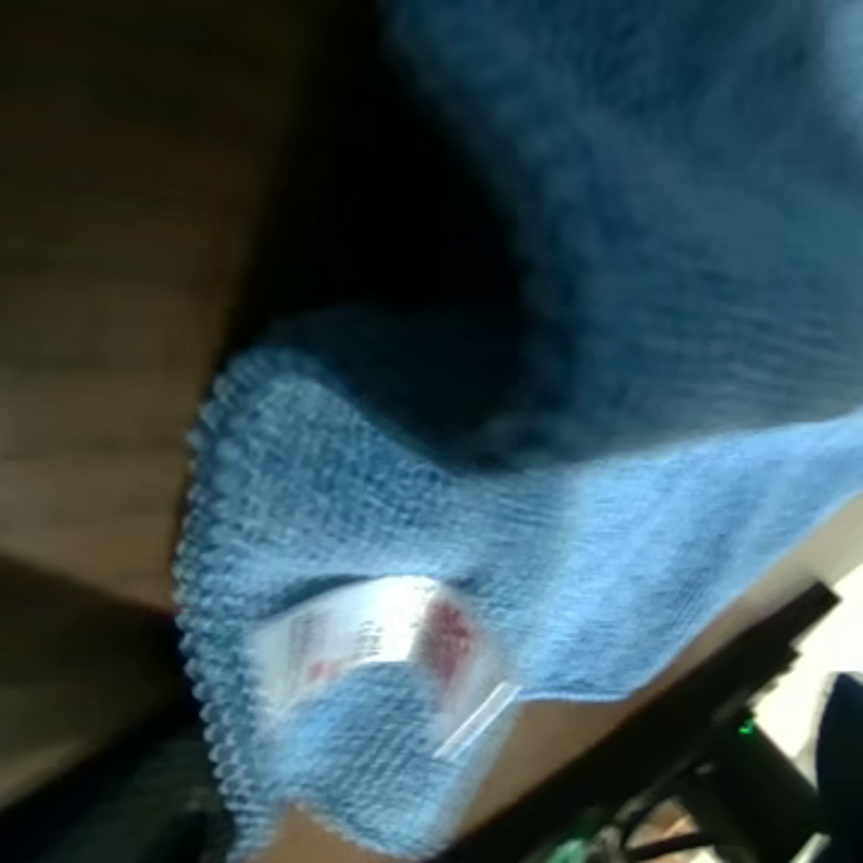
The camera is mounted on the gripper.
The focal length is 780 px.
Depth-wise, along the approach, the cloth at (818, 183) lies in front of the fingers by 3 cm.
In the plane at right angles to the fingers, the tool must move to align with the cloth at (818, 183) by 4 cm right and 6 cm up.
